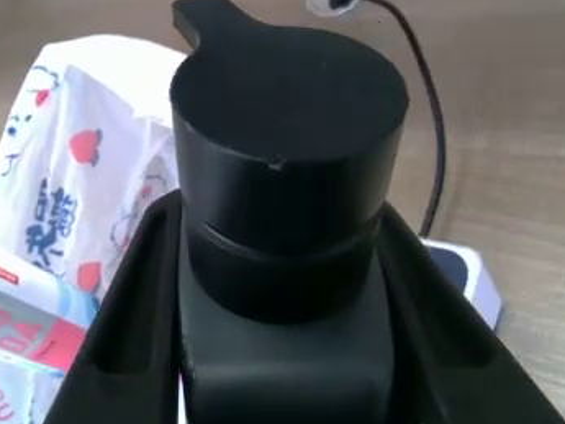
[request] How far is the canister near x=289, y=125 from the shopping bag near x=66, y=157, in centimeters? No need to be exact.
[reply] 37 cm
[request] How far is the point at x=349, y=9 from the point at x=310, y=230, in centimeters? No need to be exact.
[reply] 42 cm
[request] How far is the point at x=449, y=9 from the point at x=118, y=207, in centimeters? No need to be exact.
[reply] 29 cm
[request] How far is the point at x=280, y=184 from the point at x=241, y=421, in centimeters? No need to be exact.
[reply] 4 cm
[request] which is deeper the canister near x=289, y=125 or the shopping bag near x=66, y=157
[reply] The shopping bag
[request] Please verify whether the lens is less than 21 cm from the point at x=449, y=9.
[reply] No
